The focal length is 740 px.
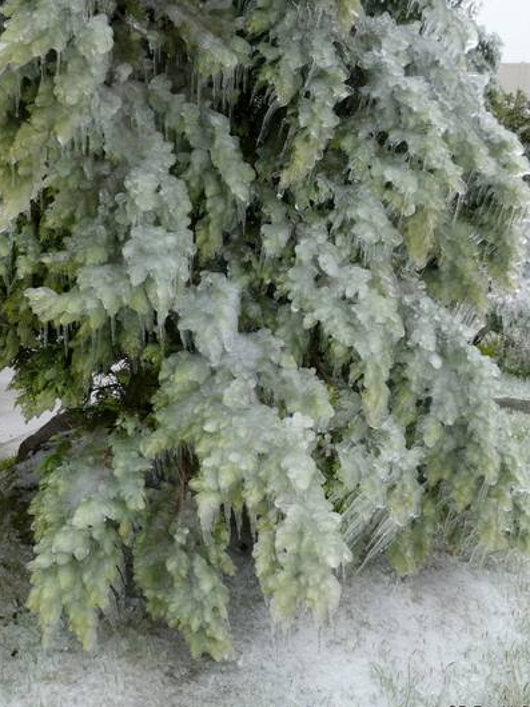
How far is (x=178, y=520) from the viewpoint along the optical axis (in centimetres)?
317

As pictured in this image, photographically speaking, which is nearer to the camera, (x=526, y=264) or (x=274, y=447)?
(x=274, y=447)

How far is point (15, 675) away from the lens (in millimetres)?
3221

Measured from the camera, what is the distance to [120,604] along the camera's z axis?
3.59m

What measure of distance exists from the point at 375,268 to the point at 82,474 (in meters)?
1.53

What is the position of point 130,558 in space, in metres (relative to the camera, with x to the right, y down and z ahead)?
(-0.72, 1.10, 3.98)

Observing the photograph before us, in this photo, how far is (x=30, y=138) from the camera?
243 cm

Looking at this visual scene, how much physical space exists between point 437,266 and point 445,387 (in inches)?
23.3

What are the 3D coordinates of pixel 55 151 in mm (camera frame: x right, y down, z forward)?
(-793, -765, 2780)

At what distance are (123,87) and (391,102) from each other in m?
1.09

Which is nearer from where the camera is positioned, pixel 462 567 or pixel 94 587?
pixel 94 587

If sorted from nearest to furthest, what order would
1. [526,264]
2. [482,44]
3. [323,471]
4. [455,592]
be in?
[323,471] → [455,592] → [482,44] → [526,264]

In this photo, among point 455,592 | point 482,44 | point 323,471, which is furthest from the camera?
point 482,44

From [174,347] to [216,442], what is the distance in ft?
2.01

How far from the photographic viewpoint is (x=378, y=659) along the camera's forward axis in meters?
3.39

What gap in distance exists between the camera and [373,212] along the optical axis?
10.0ft

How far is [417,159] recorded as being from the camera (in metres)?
3.00

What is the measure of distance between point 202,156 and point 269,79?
0.40 meters

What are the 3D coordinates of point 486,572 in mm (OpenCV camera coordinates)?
(1230, 1218, 4097)

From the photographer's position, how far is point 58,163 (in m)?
2.82

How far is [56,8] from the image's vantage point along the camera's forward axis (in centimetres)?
222

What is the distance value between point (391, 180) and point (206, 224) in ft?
2.56

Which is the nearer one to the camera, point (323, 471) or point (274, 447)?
point (274, 447)
